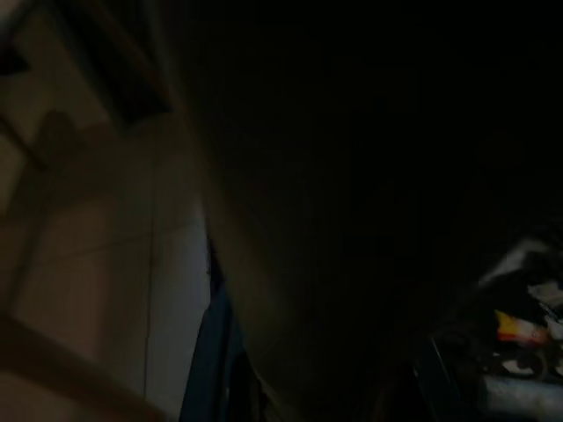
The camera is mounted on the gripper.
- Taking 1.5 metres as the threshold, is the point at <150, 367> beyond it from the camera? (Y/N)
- N
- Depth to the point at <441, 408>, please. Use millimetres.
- Roughly 63 millimetres.
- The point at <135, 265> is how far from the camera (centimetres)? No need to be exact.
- About 86 centimetres.
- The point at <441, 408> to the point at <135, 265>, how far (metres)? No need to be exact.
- About 0.90 metres, straight-line.
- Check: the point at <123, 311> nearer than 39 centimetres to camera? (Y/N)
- N
